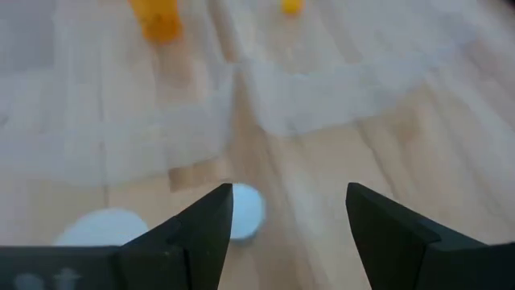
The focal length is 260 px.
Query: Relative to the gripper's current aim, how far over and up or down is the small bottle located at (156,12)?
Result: 99 mm left and 85 mm up
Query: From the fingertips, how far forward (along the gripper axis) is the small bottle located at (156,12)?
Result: about 152 mm
